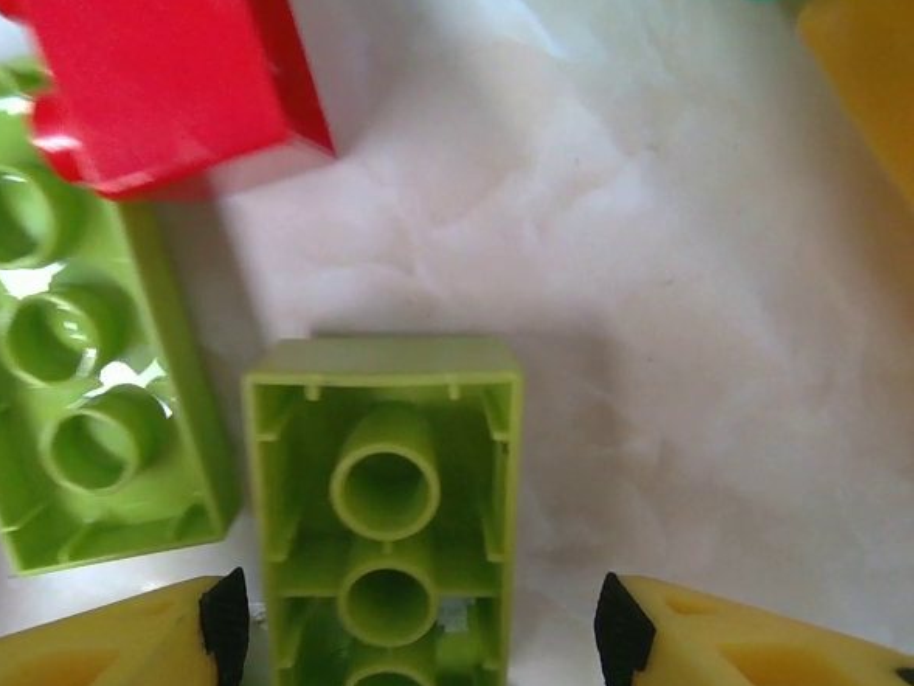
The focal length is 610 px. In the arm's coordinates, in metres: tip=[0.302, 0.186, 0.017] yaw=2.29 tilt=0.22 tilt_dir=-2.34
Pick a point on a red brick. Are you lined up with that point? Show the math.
Red brick: pixel (169, 90)
Spot straight below the gripper: (421, 606)
Gap right in the image ≈ -0.023 m
Gap up in the image ≈ 0.068 m
Image right, in the arm's axes = (cos(yaw), sin(yaw)) = (cos(2.29), sin(2.29)) = (-0.659, 0.752)
Image up, in the arm's axes = (-sin(yaw), cos(yaw)) = (-0.752, -0.659)
Move = gap right * image right + gap up * image up = -0.023 * (-0.659, 0.752) + 0.068 * (-0.752, -0.659) = (-0.036, -0.062) m
New position = tip + move = (0.302, 0.186) + (-0.036, -0.062) = (0.266, 0.124) m
Distance to move = sqrt((-0.036)^2 + (-0.062)^2) = 0.072 m
Lined up (within 0.02 m)? 0.072 >= 0.02, so no
